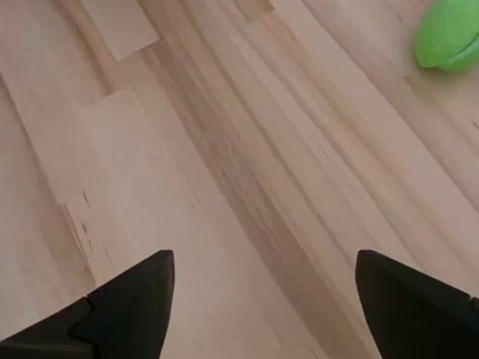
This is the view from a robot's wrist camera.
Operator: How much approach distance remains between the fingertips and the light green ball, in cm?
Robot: roughly 18.2 centimeters
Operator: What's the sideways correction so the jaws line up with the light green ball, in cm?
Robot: 14.4 centimeters to the right
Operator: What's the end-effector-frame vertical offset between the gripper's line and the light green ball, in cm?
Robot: 8.2 centimeters up
